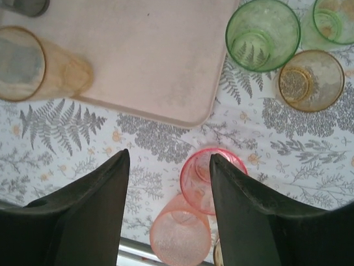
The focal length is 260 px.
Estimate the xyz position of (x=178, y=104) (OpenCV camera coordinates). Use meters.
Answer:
(0.002, -0.045, 0.395)

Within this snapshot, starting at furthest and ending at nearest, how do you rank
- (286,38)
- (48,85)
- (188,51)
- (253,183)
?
(188,51)
(286,38)
(48,85)
(253,183)

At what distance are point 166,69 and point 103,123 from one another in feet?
0.440

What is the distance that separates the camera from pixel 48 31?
40.8 cm

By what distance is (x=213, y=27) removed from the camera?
0.376m

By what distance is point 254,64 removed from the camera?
14.81 inches

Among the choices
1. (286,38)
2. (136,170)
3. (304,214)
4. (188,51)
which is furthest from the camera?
(136,170)

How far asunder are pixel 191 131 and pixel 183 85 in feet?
0.241

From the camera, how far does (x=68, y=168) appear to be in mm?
434

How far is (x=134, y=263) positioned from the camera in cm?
43.9

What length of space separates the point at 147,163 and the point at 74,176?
0.131 meters

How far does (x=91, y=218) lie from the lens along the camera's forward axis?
8.0 cm

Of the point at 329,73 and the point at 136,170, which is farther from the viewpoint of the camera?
the point at 136,170

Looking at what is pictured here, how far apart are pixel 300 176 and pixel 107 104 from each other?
1.047ft

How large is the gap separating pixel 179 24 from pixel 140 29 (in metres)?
0.061

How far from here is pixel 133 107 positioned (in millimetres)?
406

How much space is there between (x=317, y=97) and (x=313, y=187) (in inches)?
5.27

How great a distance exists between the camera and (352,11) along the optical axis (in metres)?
0.323

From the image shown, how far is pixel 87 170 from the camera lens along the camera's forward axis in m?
0.430

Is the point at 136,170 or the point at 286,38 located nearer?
the point at 286,38

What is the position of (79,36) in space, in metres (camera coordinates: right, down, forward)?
(-0.157, -0.155, 0.403)

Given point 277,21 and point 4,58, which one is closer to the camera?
point 4,58

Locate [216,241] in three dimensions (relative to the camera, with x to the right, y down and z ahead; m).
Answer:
(0.062, 0.170, 0.408)
